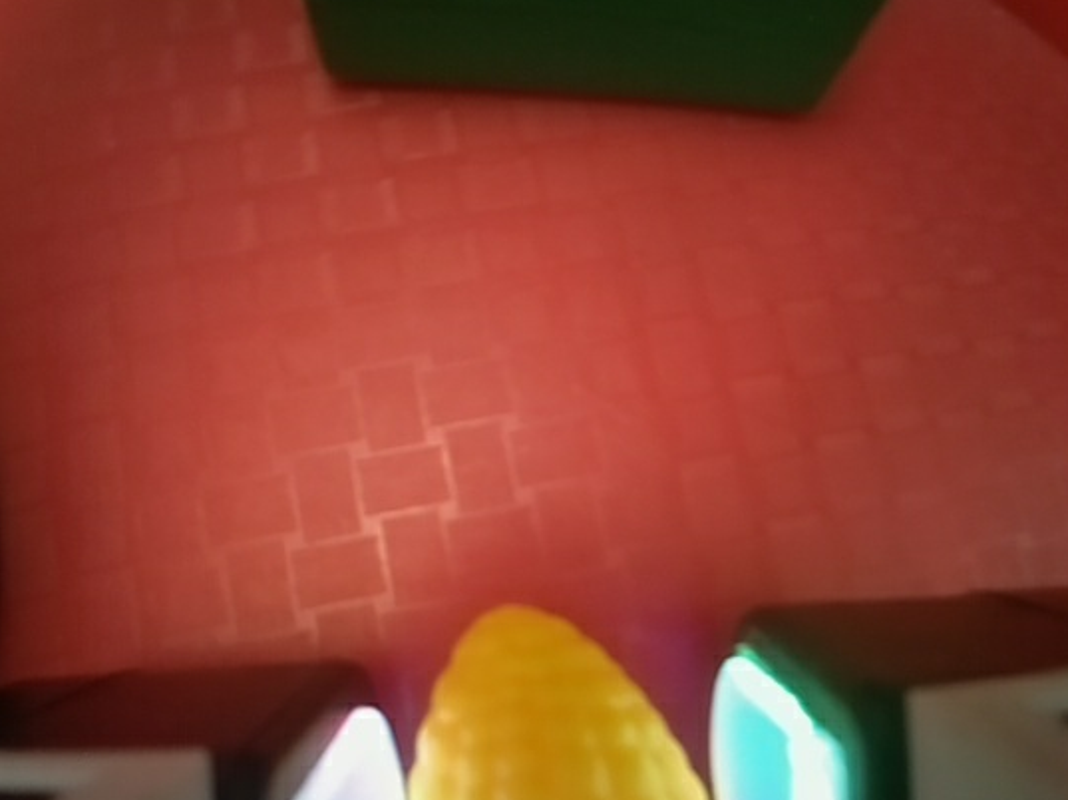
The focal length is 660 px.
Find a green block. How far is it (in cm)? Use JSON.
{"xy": [587, 36], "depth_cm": 7.0}
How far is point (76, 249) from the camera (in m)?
0.072
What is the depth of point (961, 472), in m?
0.079
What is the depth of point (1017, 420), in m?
0.081
